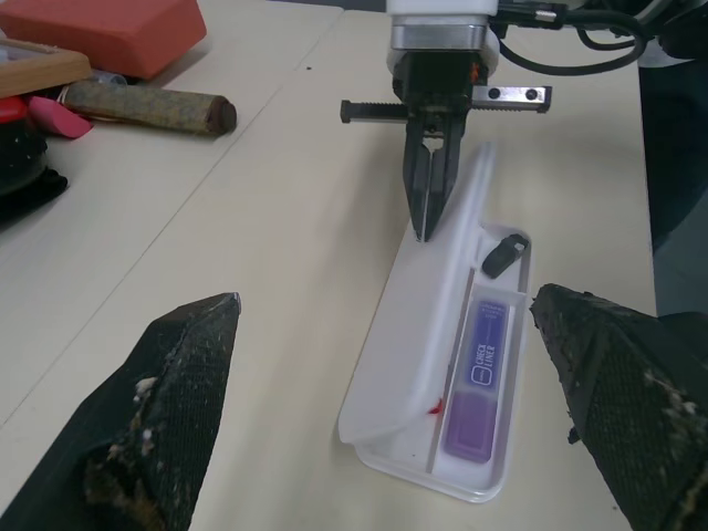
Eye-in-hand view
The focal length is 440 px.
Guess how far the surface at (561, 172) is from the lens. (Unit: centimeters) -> 39.4 cm
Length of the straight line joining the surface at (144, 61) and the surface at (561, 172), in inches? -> 18.5 in
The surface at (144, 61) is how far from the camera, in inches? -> 20.0 in
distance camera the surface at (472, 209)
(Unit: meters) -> 0.296 m
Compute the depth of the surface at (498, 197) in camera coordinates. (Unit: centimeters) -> 37.8 cm
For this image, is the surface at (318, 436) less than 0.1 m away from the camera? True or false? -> false
